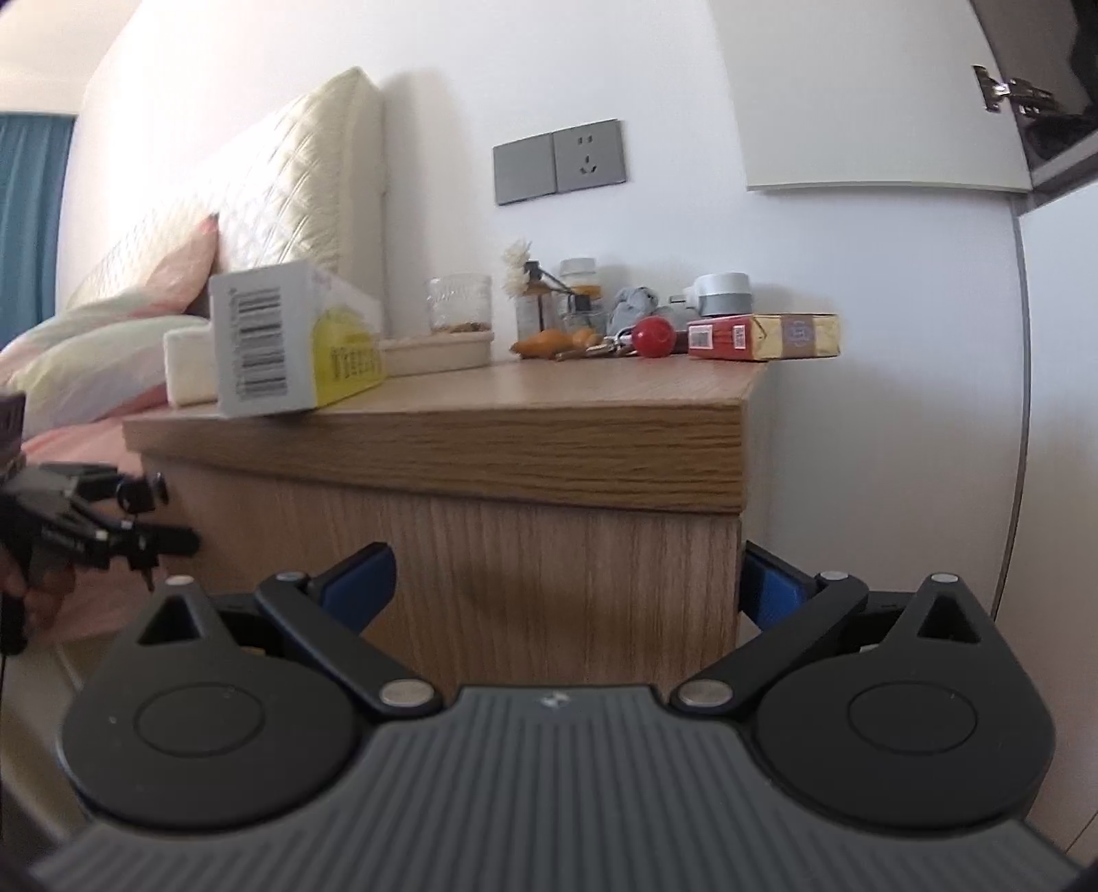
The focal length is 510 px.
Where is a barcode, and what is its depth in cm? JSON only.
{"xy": [257, 311], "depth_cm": 15.0}
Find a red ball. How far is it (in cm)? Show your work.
Pixel: (653, 335)
Opposite edges: (631, 337), (675, 337)
Apparent size = 675 - 631 = 44 px
Actual size ≈ 3.1 cm
Distance = focal length · actual size / apparent size = 510 · 3.1 / 44 = 35.9 cm
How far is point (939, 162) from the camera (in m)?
0.379
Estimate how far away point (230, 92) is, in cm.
81.0
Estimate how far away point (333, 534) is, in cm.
18.0
